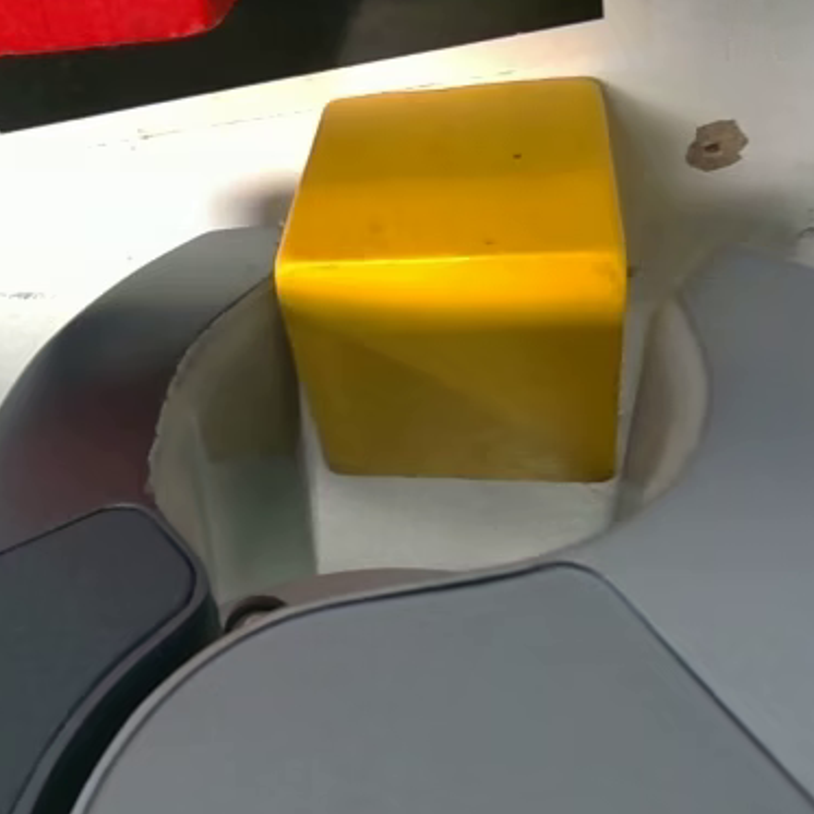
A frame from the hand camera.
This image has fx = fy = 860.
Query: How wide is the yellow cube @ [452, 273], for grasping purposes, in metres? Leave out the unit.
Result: 0.039
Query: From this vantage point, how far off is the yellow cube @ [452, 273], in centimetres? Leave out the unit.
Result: 9.5
